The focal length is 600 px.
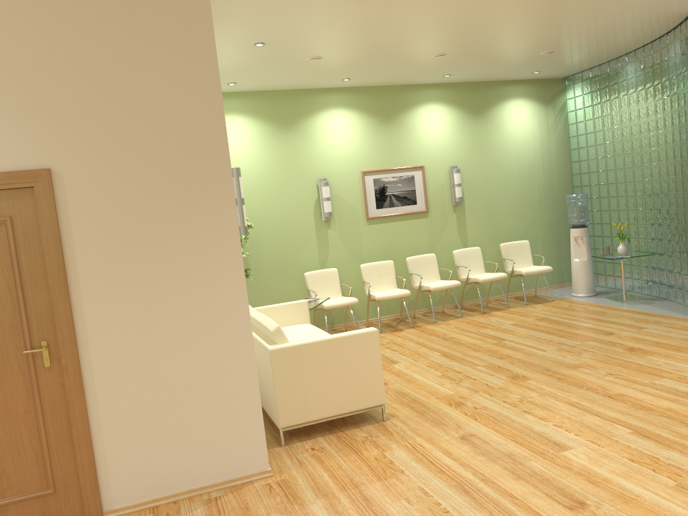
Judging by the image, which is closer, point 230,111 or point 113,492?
point 113,492

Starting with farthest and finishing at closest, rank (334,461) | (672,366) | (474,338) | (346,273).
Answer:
(346,273) → (474,338) → (672,366) → (334,461)

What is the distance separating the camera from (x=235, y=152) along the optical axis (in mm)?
7838

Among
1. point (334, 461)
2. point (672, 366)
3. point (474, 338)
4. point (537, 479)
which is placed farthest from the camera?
point (474, 338)

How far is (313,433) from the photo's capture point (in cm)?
462

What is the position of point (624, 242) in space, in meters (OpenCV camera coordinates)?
(3.87, -0.22, 8.22)

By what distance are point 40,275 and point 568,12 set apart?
526 centimetres

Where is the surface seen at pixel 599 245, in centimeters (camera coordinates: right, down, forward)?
(398, -19, 928)

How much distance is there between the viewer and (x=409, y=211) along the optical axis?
8.72m

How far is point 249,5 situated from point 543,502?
403 cm

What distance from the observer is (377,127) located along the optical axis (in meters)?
8.50

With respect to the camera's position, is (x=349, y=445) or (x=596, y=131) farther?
(x=596, y=131)

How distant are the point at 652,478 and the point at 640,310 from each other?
4641 mm

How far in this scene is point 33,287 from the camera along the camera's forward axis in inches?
135

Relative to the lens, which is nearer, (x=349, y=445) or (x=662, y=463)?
(x=662, y=463)

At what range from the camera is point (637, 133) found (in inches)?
321

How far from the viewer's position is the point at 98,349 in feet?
11.7

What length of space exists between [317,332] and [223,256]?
87.9 inches

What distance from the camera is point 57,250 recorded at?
3.44 m

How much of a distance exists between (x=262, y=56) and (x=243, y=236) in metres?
2.11

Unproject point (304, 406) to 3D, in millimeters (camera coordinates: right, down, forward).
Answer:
(-299, 1113, 4455)

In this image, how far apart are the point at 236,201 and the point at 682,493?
323cm

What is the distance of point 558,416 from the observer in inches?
173
